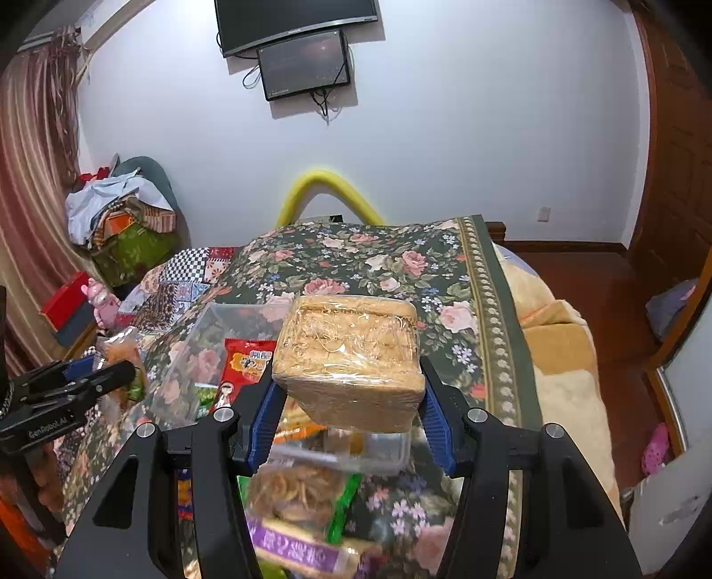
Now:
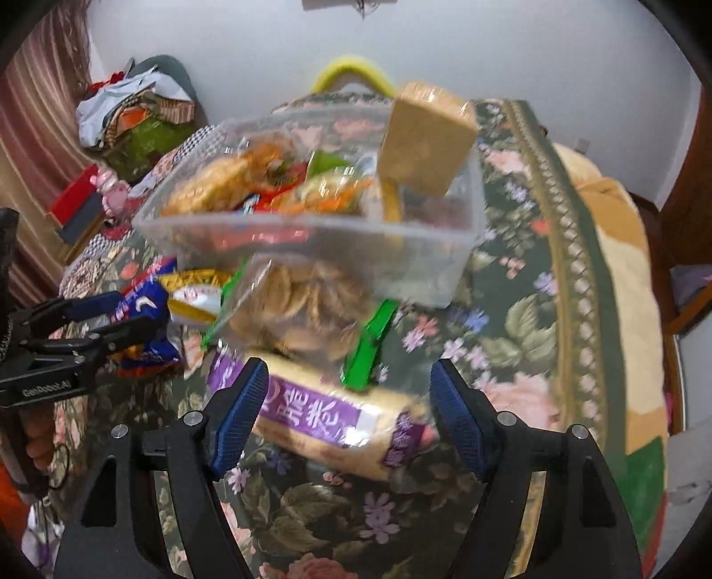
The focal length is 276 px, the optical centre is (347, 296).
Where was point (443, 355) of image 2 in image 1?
[393, 512]
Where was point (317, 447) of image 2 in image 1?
[314, 573]
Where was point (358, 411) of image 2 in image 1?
[337, 554]
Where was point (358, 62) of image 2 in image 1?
[326, 173]
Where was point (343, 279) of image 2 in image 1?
[319, 474]
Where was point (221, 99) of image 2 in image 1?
[201, 209]
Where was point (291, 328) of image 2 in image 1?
[289, 505]
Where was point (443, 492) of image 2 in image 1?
out of view
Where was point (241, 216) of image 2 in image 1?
hidden
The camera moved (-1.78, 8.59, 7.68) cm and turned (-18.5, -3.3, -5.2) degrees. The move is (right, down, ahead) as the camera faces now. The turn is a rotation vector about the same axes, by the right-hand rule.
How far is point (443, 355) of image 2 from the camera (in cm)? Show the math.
In image 1: (393, 512)
Lens distortion: too large to triangulate
Estimated depth ≈ 14.6 cm
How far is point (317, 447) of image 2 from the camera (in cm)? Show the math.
In image 1: (314, 573)
Lens distortion: too large to triangulate
Estimated depth ≈ 11.1 cm
